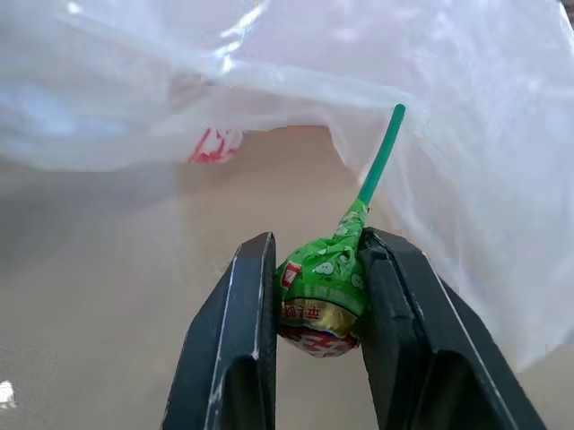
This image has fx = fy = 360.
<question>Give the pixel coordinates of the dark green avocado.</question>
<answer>dark green avocado not visible</answer>
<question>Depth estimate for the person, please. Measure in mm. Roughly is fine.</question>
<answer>no person in view</answer>
